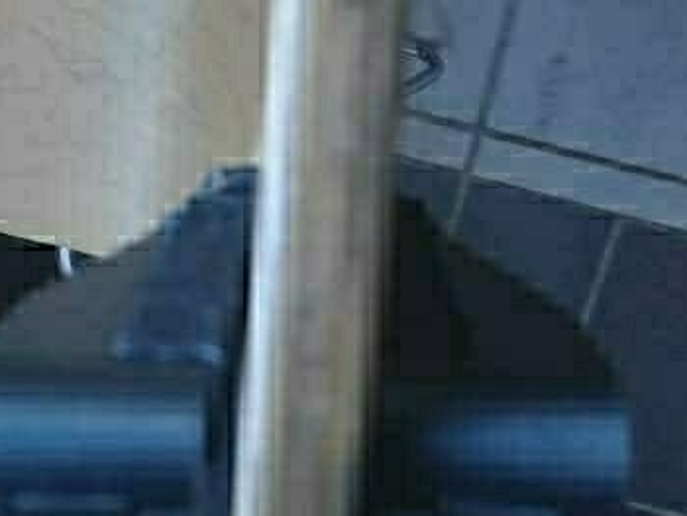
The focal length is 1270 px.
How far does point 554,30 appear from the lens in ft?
2.922

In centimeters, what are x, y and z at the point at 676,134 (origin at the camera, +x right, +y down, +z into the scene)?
(24.2, -9.0, 92.2)

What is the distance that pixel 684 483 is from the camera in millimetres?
1124

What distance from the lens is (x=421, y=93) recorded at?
0.941m

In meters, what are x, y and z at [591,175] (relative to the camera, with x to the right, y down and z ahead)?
(0.187, -0.062, 0.955)

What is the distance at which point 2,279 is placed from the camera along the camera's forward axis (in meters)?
1.114

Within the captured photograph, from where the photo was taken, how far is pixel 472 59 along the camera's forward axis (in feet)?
3.004

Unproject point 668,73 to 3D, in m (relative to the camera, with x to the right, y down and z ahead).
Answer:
(0.231, -0.131, 0.895)

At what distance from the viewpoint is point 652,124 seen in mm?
921

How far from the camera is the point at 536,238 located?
3.274 ft

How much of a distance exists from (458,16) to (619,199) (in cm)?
19.1

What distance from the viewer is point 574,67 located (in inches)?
35.62

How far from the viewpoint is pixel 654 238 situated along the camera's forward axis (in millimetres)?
979
